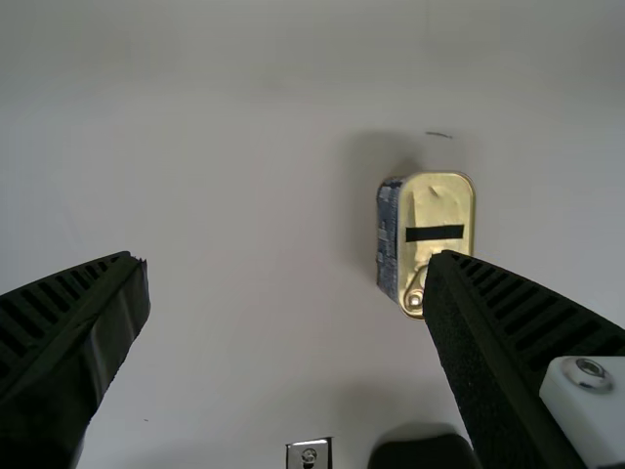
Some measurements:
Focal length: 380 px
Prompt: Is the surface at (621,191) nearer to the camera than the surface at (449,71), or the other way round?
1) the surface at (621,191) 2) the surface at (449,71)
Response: 2) the surface at (449,71)

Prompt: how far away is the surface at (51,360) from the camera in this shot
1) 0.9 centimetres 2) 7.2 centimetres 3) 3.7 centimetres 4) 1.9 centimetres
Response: 2) 7.2 centimetres

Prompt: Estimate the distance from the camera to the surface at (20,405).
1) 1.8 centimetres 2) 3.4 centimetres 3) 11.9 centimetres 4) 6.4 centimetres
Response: 4) 6.4 centimetres

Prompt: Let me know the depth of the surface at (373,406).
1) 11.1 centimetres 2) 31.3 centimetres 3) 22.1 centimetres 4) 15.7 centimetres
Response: 2) 31.3 centimetres

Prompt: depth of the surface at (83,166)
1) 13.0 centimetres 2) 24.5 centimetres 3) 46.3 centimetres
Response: 2) 24.5 centimetres

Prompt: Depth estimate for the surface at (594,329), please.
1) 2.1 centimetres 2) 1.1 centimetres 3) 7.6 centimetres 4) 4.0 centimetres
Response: 3) 7.6 centimetres

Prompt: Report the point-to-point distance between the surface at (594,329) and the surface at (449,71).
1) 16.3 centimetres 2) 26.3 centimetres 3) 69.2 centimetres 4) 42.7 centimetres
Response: 2) 26.3 centimetres

